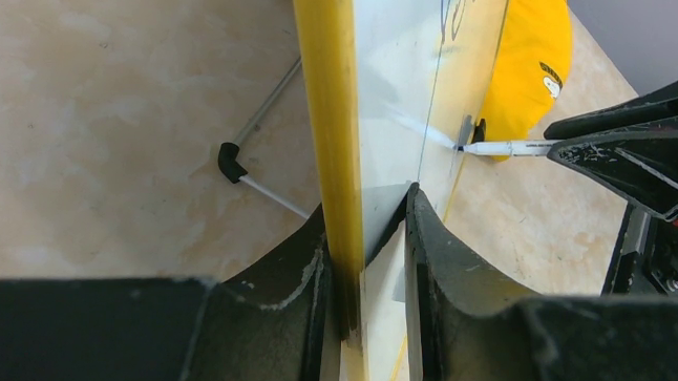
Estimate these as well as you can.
How far must the end effector move forward until its tips are level with the white marker?
(A) 62 mm
(B) 98 mm
Answer: (B) 98 mm
By how much, and which way, is the white marker off to the side of the gripper?
(A) 86 mm left
(B) 86 mm right
Answer: (B) 86 mm right
